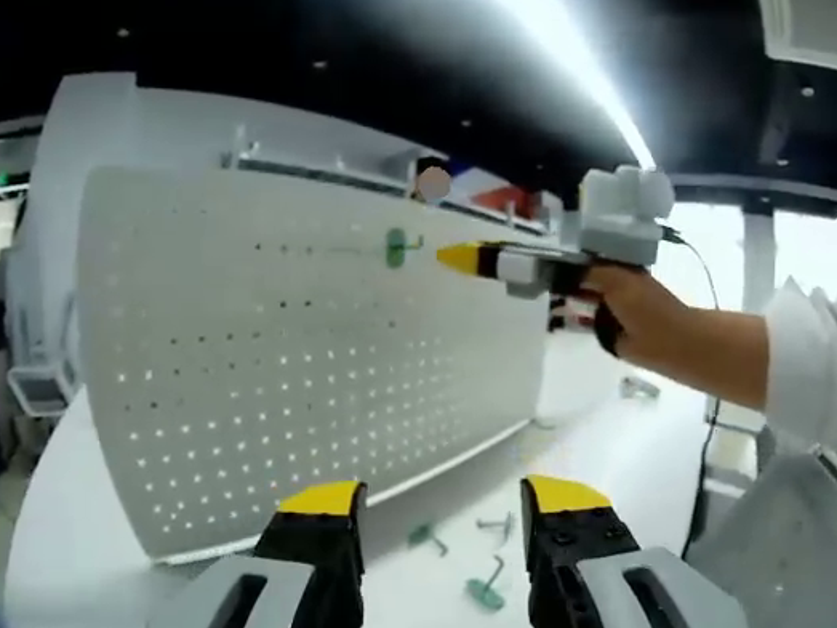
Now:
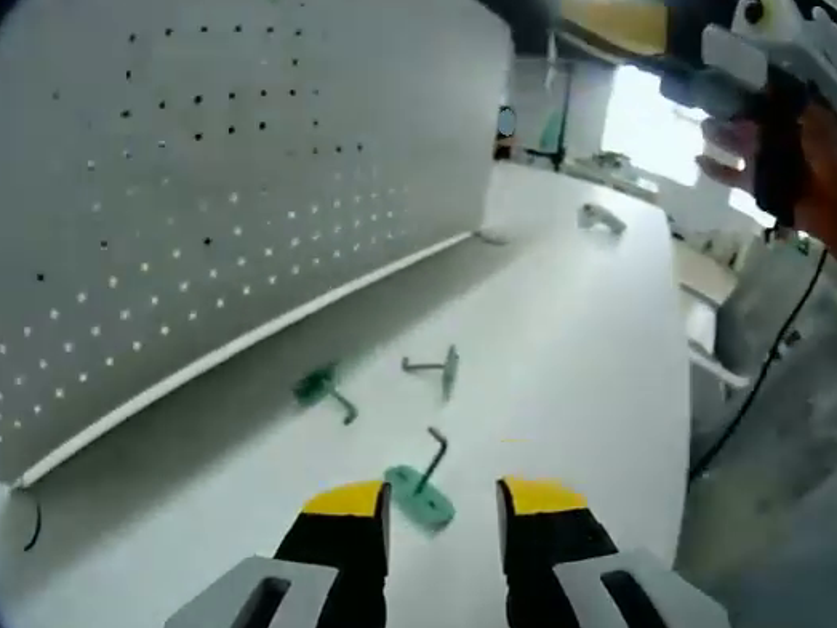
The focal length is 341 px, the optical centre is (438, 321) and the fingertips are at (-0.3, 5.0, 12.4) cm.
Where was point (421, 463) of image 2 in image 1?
[487, 575]
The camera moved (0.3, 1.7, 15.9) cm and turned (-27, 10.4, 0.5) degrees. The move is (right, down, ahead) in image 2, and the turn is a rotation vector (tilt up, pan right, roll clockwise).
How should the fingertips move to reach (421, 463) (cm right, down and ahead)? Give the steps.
Same point in image 1: (487, 575)
Lens distortion: too large to triangulate
Depth ≈ 19.6 cm
Right of the camera ≈ -1.1 cm
Down from the camera ≈ 8.6 cm
From the fingertips = (right, down, depth) - fingertips = (-1.1, 8.6, 19.6) - (-0.3, 5.0, 12.4) = (-0.8, 3.6, 7.2) cm
Between the fingers? no
